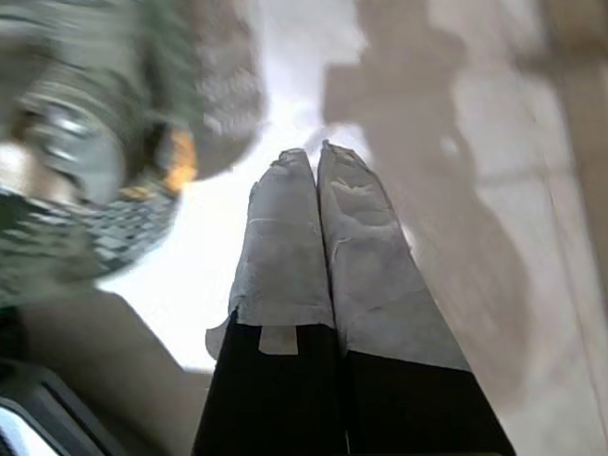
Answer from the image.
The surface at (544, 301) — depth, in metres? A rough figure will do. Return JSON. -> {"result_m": 0.71}
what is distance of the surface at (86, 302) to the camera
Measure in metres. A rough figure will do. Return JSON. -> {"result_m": 0.69}
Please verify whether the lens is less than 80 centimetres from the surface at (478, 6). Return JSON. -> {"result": true}
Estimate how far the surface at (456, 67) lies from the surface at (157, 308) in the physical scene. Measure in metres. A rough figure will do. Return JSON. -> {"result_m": 0.44}
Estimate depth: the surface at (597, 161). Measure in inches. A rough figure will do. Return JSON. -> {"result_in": 26}
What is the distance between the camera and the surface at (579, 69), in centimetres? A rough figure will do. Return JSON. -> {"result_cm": 63}
